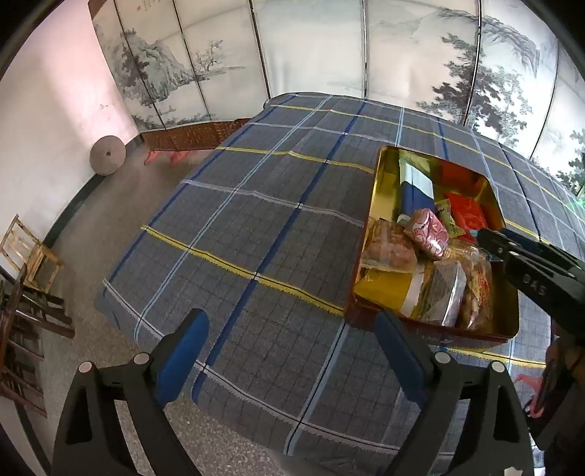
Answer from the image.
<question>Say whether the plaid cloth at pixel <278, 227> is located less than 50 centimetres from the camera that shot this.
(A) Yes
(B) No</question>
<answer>A</answer>
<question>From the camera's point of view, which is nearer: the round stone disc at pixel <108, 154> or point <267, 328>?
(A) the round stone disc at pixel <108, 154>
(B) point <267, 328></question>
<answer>B</answer>
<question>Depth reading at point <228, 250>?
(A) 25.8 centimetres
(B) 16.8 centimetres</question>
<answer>A</answer>
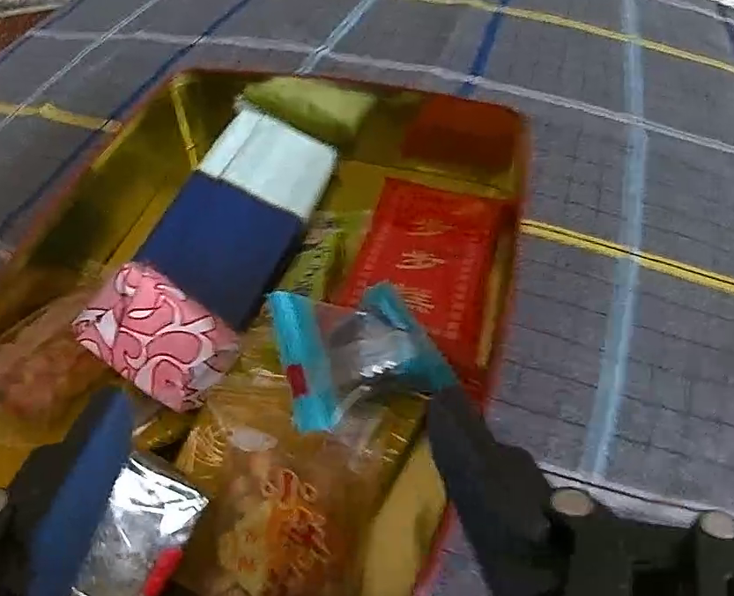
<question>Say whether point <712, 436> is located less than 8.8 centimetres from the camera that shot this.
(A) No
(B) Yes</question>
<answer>A</answer>
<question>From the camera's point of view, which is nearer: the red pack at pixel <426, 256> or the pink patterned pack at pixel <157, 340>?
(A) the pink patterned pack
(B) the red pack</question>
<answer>A</answer>
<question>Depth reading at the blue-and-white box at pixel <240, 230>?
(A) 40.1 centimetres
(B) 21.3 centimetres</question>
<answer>B</answer>
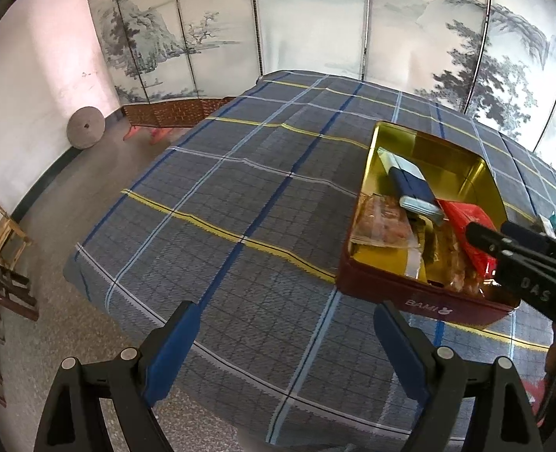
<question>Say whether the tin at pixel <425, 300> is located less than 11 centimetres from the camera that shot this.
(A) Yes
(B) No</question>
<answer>B</answer>
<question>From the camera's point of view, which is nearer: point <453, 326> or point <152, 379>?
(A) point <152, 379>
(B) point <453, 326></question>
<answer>A</answer>
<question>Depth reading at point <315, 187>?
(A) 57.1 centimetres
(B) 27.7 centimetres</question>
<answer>B</answer>
